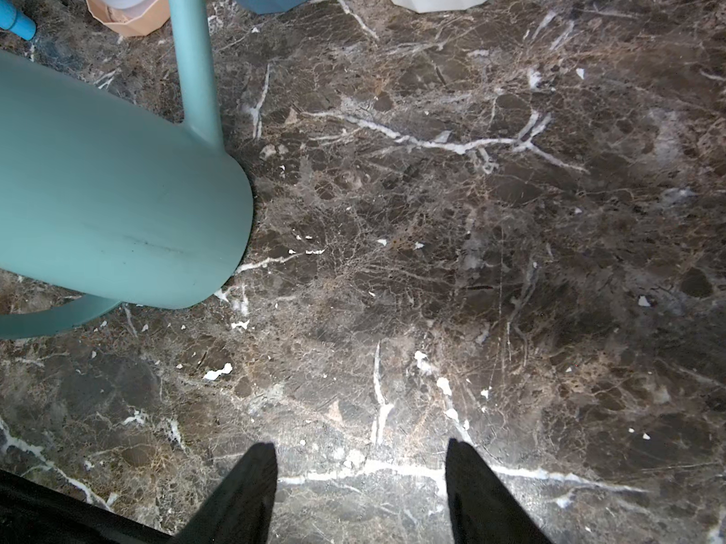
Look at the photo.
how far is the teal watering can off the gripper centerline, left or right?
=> 14.9 centimeters to the left
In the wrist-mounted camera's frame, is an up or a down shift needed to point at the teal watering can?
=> up
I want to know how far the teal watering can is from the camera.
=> 17.4 centimeters
